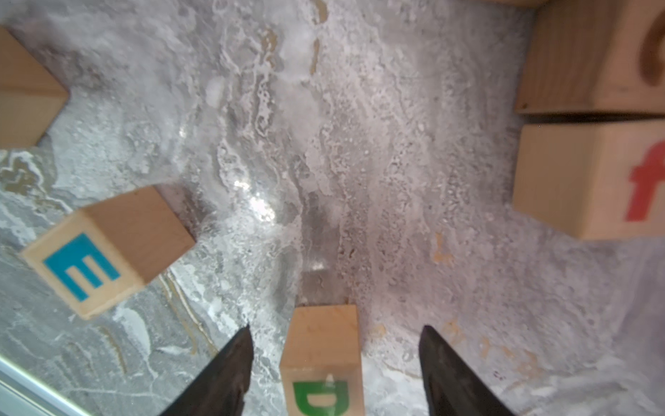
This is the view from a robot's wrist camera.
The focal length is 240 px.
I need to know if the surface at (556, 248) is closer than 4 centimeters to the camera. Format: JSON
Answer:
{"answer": false}
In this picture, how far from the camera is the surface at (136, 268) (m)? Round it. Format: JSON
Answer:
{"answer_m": 0.08}
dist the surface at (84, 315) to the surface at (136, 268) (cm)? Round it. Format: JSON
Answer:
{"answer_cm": 3}
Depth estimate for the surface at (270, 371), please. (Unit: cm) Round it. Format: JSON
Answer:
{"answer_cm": 13}
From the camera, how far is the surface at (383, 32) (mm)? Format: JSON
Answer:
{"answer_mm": 80}
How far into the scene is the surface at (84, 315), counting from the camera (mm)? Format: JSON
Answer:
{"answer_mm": 82}
